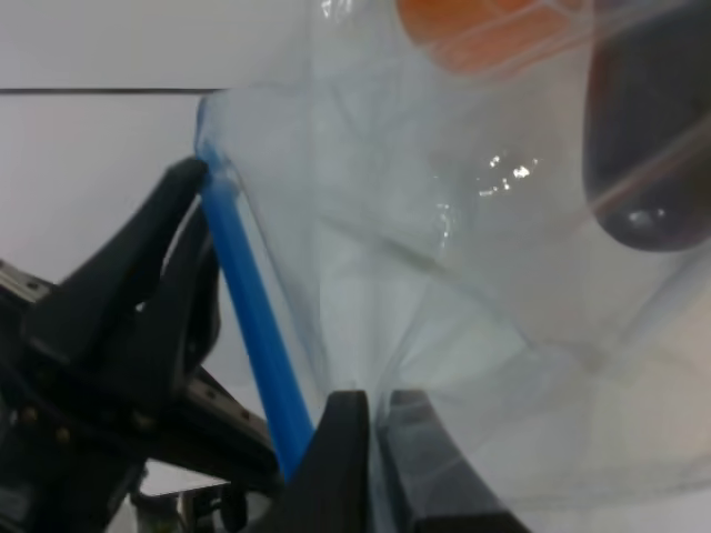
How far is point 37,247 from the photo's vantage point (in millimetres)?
787

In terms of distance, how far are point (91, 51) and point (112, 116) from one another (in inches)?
2.78

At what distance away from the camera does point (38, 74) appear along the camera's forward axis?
0.734 m

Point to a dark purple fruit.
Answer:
[656, 167]

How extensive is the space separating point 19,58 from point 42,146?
0.095 meters

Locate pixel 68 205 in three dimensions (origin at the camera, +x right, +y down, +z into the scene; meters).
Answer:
(-0.329, -0.075, 0.780)

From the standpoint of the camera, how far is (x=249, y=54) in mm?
737

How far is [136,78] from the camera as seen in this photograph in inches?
29.38

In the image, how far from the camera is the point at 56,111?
0.752 meters

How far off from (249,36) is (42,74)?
23.0 centimetres

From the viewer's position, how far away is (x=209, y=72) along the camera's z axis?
74.7 cm

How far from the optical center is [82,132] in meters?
0.761

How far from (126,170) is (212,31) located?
0.188m

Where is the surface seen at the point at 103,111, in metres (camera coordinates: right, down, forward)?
(-0.279, -0.179, 0.757)

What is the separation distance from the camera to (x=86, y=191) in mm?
778
